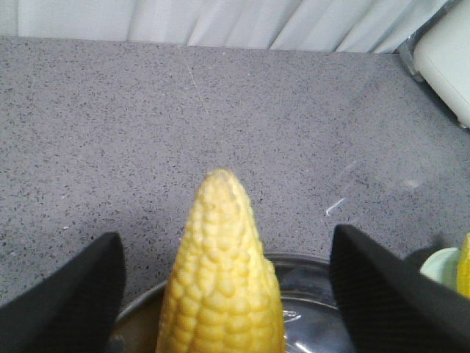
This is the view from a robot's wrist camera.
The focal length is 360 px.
How much left-right adjustment before the fingers are lined up with the yellow corn cob at (464, 262) (cm)? Roughly is fine. Return JSON. Count right as positive.
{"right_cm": 23}
From the fingertips, how far forward (along the gripper axis) is the yellow corn cob at (464, 262) (cm)? Roughly is fine. Return JSON.
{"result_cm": 19}
